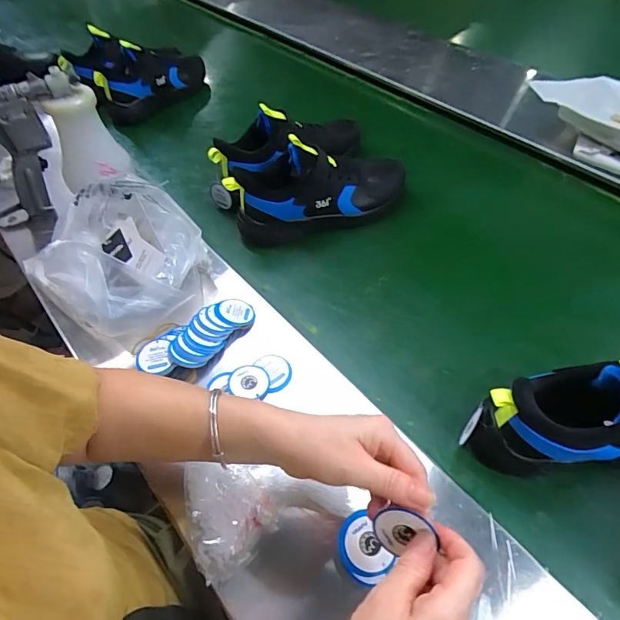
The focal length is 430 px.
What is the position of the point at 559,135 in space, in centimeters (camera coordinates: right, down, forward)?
(48.6, -33.9, 83.2)

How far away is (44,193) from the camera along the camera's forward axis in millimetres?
681

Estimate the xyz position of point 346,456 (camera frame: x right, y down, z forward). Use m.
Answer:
(0.025, 0.102, 0.297)

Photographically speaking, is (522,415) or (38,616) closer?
(38,616)

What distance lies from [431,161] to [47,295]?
703mm

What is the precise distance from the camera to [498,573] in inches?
15.22

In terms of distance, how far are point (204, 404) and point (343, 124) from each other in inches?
23.97

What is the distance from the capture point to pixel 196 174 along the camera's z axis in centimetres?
77.8

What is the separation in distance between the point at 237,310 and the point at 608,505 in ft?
1.532

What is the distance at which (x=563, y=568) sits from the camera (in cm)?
41.7

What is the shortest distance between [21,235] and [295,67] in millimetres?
785

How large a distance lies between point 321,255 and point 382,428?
39.0cm

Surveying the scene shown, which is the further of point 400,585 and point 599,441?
point 599,441

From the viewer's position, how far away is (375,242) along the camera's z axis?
68.4cm

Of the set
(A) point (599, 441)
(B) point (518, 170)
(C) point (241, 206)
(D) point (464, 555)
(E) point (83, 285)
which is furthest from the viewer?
(B) point (518, 170)

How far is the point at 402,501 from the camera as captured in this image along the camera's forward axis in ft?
0.961

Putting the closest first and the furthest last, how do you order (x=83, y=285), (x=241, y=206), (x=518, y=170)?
(x=83, y=285) → (x=241, y=206) → (x=518, y=170)

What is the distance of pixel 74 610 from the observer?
250 millimetres

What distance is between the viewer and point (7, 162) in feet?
2.379

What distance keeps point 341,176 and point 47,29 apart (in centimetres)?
105.6

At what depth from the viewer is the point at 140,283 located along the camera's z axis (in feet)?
1.751

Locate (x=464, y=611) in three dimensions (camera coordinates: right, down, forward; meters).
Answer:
(0.090, 0.177, 0.250)

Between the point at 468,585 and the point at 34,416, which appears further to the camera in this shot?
the point at 34,416
